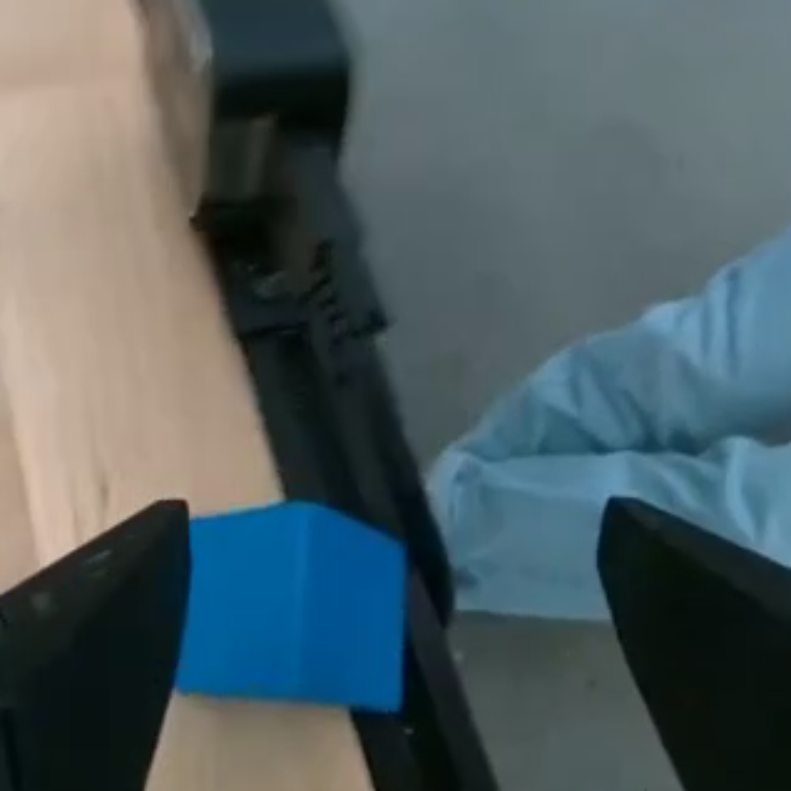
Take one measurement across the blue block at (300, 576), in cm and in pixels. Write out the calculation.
Actual size ≈ 2.9 cm
Opposite edges: (287, 699), (309, 503)
Size in pixels = √((309 - 287)² + (699 - 503)²) = 197 px
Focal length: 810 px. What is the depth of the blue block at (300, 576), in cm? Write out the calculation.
Distance = focal length × actual size / size in pixels = 810 × 2.9 / 197 = 11.9 cm
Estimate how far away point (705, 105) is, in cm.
121.1
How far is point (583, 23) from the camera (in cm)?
124.7
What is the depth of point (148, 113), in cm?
18.2
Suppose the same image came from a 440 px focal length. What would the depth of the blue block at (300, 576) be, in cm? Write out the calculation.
Distance = focal length × actual size / size in pixels = 440 × 2.9 / 197 = 6.5 cm
